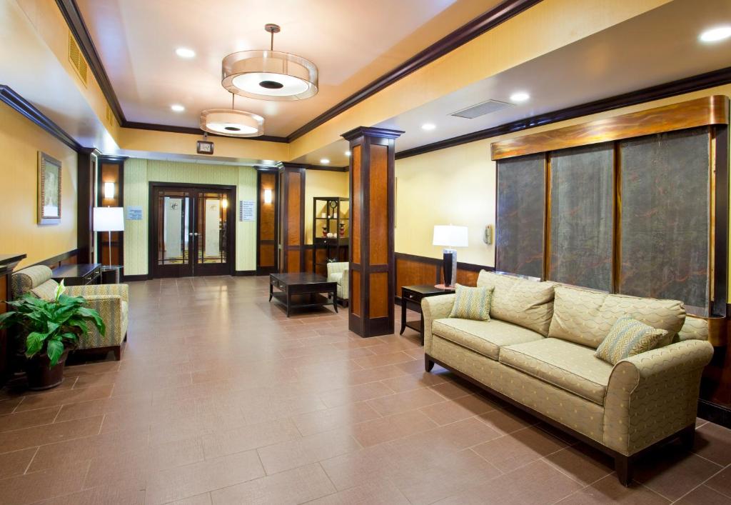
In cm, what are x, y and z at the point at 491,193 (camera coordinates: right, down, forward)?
(163, -76, 535)

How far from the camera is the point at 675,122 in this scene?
3.26 m

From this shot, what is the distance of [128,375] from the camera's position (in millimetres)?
3885

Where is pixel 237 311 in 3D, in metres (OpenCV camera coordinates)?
(-2.05, 0.93, 6.61)

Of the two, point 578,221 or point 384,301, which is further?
point 384,301

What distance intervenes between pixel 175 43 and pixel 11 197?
2303 millimetres

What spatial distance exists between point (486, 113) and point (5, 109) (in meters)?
4.76

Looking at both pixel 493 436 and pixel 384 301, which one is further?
pixel 384 301

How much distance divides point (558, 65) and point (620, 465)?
2.65 m

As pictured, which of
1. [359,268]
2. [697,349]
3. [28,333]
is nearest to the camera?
[697,349]

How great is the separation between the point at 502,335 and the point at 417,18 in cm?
270

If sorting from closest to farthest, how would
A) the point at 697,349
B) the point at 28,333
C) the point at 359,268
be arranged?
the point at 697,349, the point at 28,333, the point at 359,268

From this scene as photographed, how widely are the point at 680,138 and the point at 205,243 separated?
30.9 ft

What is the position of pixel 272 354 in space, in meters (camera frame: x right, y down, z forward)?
(-1.02, 1.11, 4.52)

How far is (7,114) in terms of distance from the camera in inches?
158

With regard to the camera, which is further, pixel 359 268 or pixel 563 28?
pixel 359 268

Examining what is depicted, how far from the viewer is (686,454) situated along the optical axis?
105 inches

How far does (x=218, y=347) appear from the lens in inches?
187

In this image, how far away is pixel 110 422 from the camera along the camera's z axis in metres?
2.97

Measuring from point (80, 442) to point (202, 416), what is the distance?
752 millimetres

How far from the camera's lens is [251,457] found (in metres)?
2.55

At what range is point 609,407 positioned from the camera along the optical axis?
2.40m

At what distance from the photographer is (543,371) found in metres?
2.82
